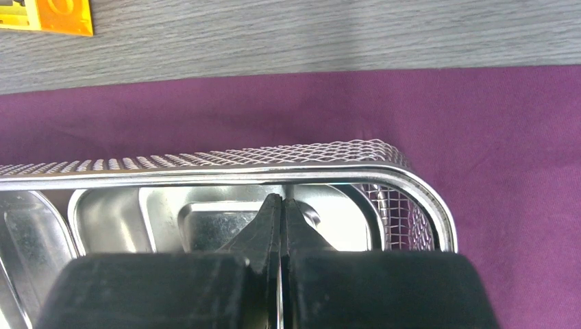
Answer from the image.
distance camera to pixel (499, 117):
136 mm
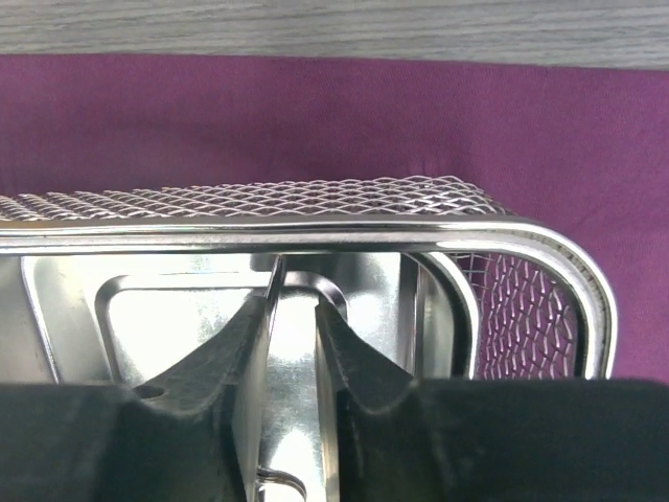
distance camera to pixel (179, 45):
137 mm
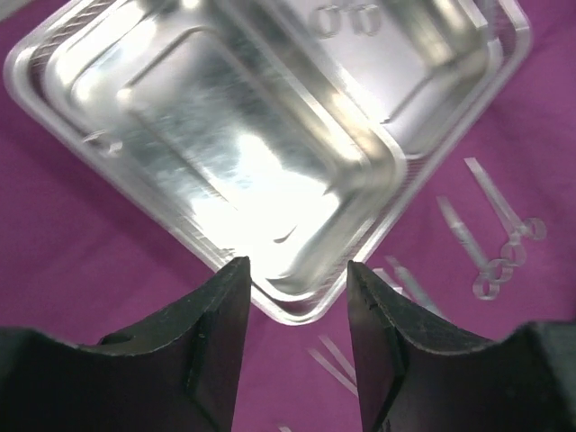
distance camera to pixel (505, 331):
434 mm
